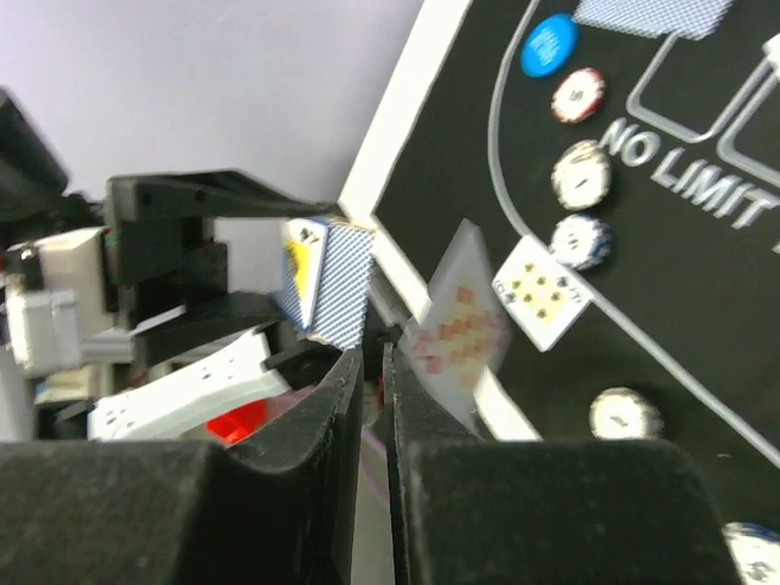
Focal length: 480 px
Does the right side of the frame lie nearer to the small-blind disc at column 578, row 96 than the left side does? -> Yes.
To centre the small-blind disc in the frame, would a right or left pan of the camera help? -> Right.
